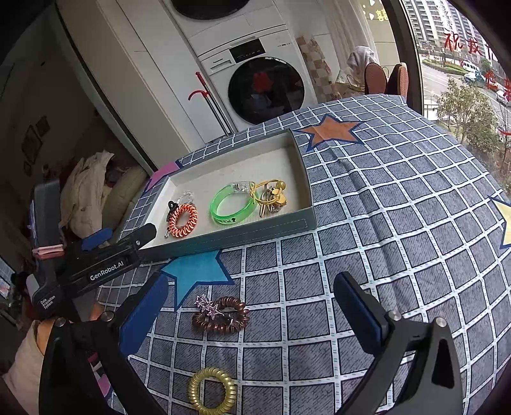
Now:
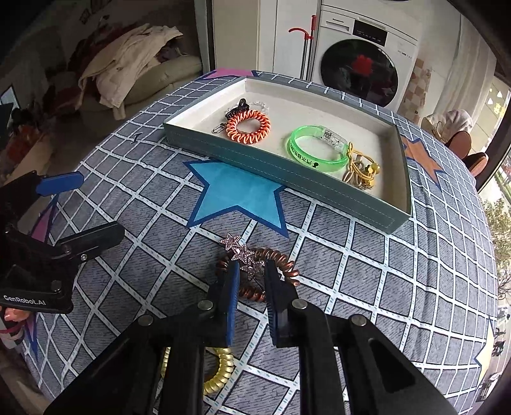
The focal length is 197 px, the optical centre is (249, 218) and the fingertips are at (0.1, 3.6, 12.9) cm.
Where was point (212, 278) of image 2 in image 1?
[200, 334]
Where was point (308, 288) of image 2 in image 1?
[261, 311]
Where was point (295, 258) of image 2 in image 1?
[244, 295]
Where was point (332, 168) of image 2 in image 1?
[249, 211]
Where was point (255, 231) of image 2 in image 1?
[213, 292]
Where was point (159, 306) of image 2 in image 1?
[179, 367]
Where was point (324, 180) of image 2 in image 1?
[242, 230]
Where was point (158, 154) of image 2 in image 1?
[140, 273]
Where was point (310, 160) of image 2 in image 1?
[229, 218]
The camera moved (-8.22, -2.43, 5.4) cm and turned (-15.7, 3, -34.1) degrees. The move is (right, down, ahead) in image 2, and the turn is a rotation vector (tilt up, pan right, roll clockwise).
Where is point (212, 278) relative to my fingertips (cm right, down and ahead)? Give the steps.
In image 1: (200, 334)
Lens distortion: too large to triangulate
Depth ≈ 14.6 cm
Right of the camera ≈ -2.9 cm
Down from the camera ≈ 4.7 cm
Offset = (right, down, depth) − fingertips = (-2.9, 4.7, 14.6) − (0.1, 3.6, 12.9) = (-3.0, 1.1, 1.7) cm
Between the fingers? maybe
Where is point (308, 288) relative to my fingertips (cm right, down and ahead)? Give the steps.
In image 1: (261, 311)
Lens distortion: too large to triangulate
Depth ≈ 14.1 cm
Right of the camera ≈ 4.6 cm
Down from the camera ≈ 5.5 cm
Offset = (right, down, depth) − fingertips = (4.6, 5.5, 14.1) − (0.1, 3.6, 12.9) = (4.5, 1.9, 1.2) cm
Between the fingers? no
